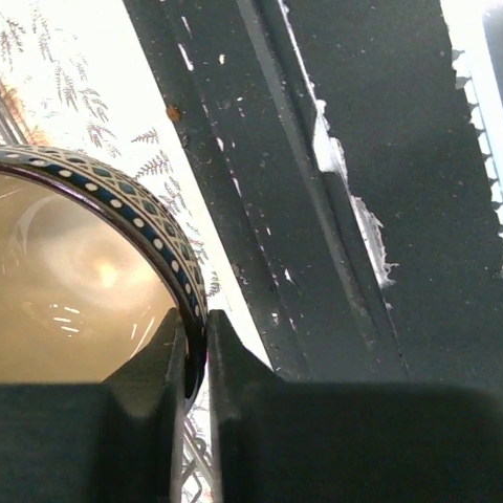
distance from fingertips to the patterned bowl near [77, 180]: 6.0 centimeters
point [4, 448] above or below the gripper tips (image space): below
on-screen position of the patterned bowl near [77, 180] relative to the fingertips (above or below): above
